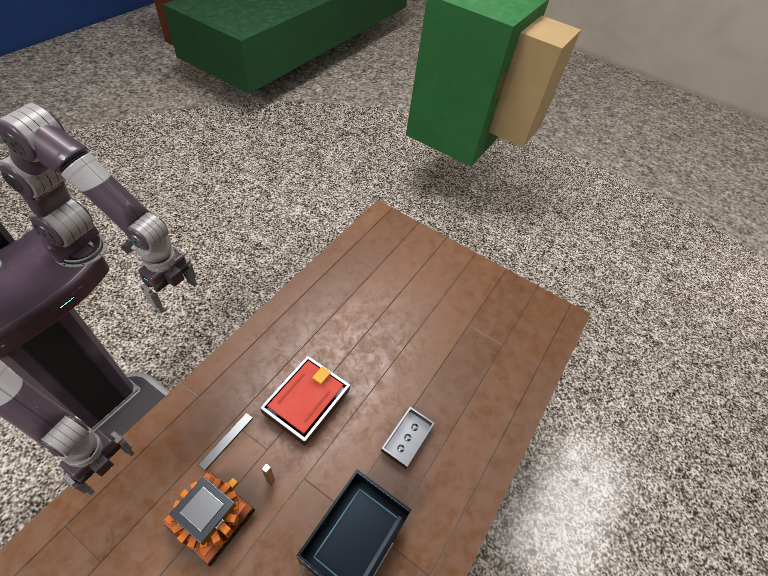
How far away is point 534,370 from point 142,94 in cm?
383.3

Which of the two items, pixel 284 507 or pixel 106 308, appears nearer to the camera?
pixel 284 507

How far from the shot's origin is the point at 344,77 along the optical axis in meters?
4.256

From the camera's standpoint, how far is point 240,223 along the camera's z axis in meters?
3.018

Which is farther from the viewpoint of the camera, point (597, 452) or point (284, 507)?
point (597, 452)

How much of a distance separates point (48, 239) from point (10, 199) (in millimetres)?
2446

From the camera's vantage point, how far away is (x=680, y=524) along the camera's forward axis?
2.137m

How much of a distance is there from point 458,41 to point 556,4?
10.839 feet

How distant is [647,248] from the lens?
3.252 m

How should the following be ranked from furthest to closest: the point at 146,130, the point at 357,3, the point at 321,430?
1. the point at 357,3
2. the point at 146,130
3. the point at 321,430

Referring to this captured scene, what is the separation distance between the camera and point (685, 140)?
13.675ft

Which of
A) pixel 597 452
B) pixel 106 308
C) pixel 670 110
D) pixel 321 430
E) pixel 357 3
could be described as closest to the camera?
pixel 321 430

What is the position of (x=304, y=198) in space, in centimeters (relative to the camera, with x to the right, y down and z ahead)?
(-55.9, -62.9, 322.1)

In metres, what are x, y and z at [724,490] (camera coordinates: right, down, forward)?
(1.674, 0.996, 2.254)

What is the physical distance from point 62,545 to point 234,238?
203.0 centimetres

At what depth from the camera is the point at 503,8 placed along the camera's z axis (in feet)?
7.816

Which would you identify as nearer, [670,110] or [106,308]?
[106,308]

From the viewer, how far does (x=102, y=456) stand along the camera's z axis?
0.962 metres

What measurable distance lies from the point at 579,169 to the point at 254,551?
11.824ft

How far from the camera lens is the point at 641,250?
3233 millimetres

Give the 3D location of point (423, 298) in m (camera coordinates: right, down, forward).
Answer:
(0.150, 0.040, 1.735)

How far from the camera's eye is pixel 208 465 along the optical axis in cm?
129.2

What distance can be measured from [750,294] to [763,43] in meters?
2.712
